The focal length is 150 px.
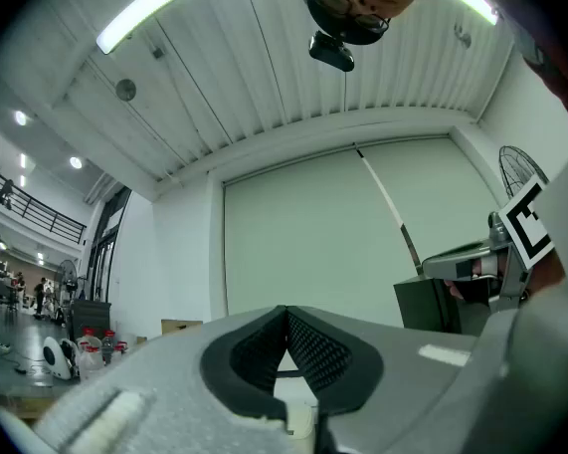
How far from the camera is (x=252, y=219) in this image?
1545 mm

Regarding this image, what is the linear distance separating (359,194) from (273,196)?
0.889 metres

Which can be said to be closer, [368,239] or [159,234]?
[368,239]

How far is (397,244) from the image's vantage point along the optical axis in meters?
1.130

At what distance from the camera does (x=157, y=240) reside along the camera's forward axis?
5.019ft

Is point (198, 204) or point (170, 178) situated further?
point (170, 178)

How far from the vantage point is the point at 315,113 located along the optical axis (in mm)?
1572

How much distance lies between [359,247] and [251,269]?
0.984 m

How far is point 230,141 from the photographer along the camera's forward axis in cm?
168.0

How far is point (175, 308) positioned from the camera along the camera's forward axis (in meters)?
1.123

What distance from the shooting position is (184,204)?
1638 millimetres

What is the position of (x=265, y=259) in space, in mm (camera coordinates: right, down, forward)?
(-172, 295, 1342)

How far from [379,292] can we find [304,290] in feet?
2.001

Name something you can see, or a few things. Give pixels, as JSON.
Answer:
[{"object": "lit tube light", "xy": [149, 9]}, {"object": "ceiling", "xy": [260, 83]}]

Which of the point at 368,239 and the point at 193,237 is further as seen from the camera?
the point at 193,237

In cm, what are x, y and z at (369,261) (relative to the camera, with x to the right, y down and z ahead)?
(71.4, 28.2, 113.6)

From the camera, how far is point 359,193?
1394mm

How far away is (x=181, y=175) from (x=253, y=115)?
120.3cm
